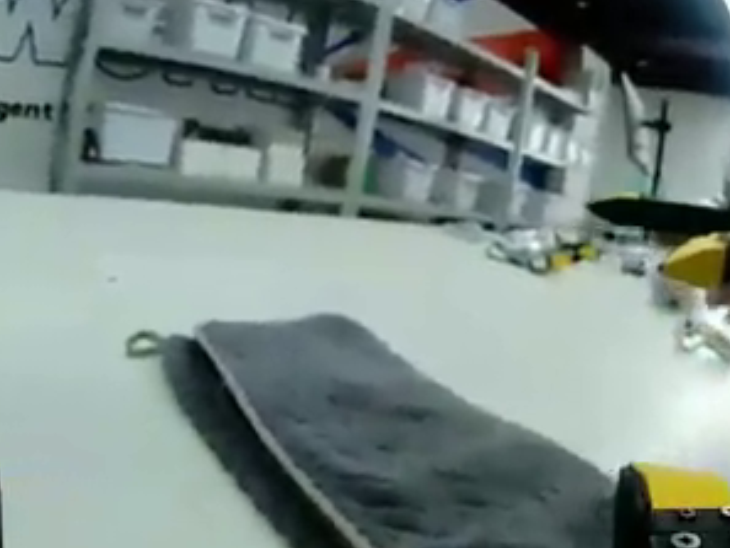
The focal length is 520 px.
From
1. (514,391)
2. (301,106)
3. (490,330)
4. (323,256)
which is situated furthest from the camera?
(301,106)

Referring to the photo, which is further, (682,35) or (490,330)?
(682,35)

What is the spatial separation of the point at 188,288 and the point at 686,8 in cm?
472.2

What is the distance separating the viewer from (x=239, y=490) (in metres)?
0.260

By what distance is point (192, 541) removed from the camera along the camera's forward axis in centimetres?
21.2

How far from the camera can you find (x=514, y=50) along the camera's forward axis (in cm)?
446.8

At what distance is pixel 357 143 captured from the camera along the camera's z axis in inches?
108.68

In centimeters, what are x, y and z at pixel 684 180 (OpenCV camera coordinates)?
(372.6, -100.0, 513.8)

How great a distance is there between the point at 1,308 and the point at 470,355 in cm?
47.4

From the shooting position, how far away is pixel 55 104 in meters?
2.233

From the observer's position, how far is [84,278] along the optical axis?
1.698 ft

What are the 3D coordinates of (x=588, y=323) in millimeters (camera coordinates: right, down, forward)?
(371, 84, 804)

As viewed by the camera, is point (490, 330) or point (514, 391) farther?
point (490, 330)

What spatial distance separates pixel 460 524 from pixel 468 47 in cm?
339.4

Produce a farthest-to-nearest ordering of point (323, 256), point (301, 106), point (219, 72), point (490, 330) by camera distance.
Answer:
point (301, 106) → point (219, 72) → point (323, 256) → point (490, 330)

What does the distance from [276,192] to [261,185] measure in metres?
0.086

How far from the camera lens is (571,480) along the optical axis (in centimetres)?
27.2

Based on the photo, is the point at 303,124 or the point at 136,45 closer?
the point at 136,45

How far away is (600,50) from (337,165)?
3513 millimetres

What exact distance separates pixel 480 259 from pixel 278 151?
1.858 m

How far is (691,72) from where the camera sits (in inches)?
185.70

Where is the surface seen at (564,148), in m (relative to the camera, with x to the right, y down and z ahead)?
(1.789, -1.079, 4.305)

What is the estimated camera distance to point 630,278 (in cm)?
143.9
